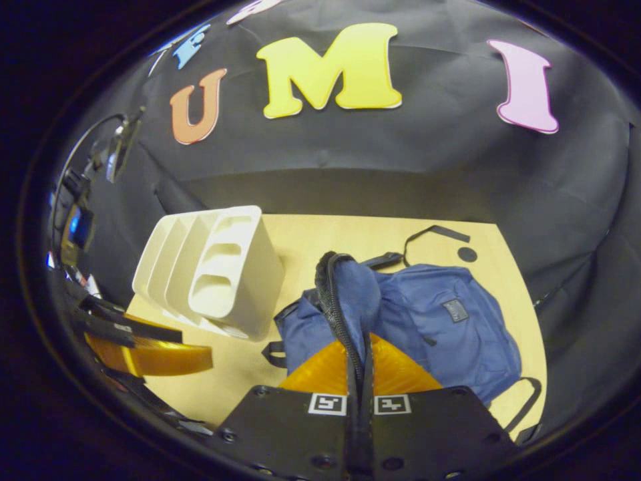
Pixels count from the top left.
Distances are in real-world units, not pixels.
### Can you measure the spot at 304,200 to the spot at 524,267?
785 mm

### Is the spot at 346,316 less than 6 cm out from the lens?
nope

